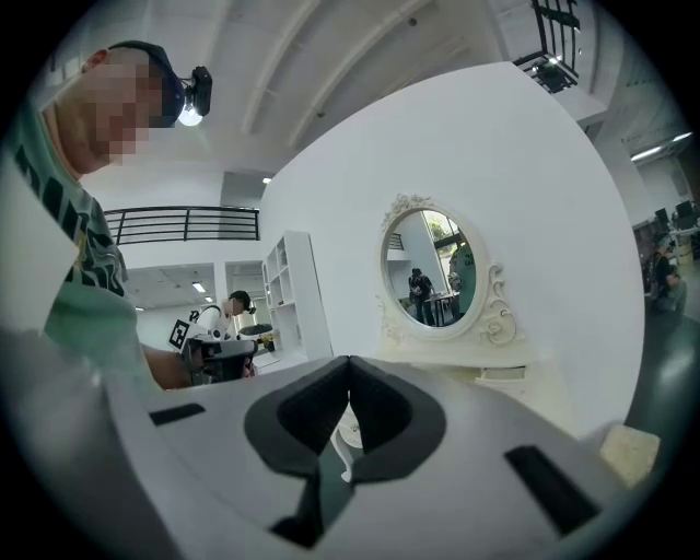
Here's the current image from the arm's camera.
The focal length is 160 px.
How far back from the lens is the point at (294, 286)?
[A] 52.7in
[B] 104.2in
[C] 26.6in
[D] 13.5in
[A]
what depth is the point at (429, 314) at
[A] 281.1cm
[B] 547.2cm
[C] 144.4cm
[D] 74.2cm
[D]
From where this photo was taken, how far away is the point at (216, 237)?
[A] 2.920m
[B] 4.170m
[A]
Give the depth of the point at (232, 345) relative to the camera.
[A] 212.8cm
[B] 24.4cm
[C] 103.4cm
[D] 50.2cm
[B]
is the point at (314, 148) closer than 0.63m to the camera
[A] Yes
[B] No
[B]
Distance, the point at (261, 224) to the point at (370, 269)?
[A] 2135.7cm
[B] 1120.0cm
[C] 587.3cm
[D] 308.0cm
[D]
